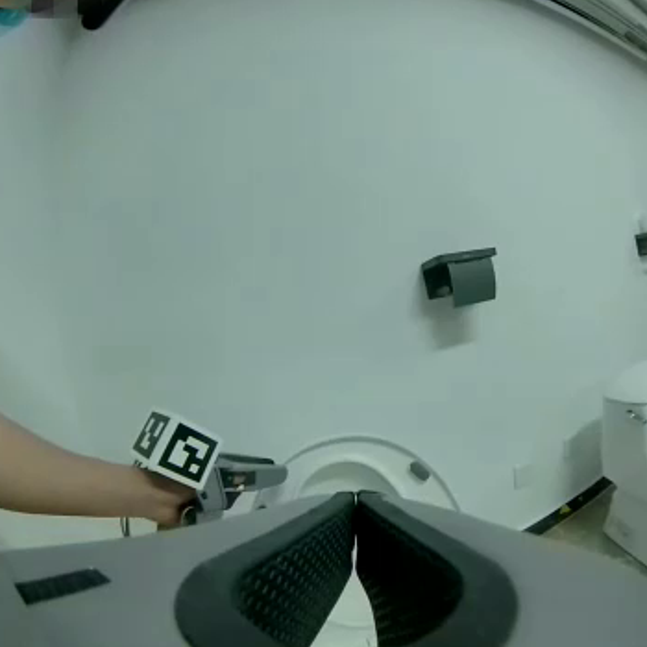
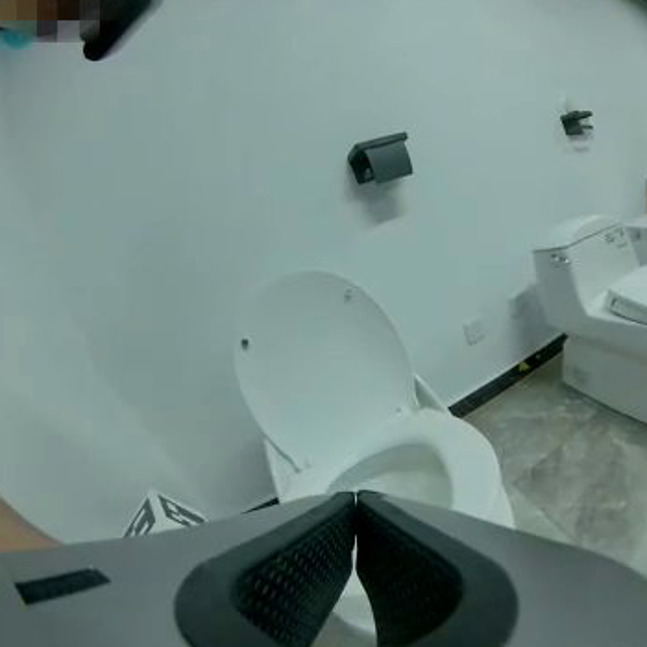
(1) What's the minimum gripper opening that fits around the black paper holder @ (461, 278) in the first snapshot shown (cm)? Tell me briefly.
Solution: 12.9 cm, roughly.
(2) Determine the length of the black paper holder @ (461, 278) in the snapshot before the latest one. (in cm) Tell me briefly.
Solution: My estimate is 18.3 cm.
